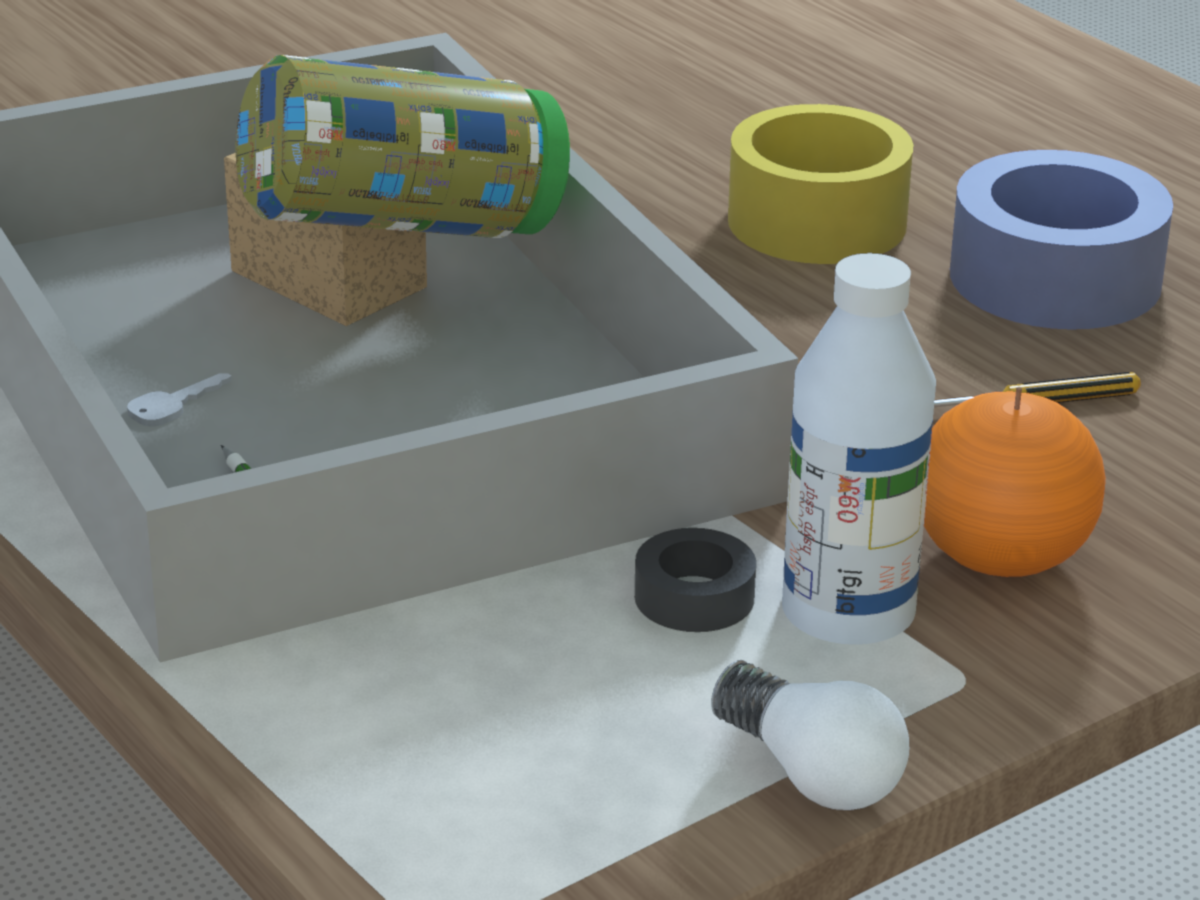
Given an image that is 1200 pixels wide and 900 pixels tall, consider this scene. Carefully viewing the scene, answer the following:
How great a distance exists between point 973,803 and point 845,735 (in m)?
0.080

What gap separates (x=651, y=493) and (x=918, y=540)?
13.0 centimetres

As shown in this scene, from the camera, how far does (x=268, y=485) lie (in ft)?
3.670

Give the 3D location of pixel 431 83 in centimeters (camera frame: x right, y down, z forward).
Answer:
(-8.1, -17.6, 130.9)

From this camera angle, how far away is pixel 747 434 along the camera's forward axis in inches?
48.01

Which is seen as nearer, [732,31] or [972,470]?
[972,470]

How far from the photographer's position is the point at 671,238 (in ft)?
4.829

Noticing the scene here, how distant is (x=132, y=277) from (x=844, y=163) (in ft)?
1.295

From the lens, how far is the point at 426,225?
1.323m

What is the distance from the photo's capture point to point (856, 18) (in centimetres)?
173.4

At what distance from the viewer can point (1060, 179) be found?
4.757ft

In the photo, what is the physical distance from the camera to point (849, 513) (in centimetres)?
112.1

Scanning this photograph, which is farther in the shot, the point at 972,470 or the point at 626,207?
the point at 626,207

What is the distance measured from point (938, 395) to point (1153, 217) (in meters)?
0.161

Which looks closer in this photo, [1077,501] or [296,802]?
[296,802]

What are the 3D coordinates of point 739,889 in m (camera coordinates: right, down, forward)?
(0.052, 0.164, 1.021)

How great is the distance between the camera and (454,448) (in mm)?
1151
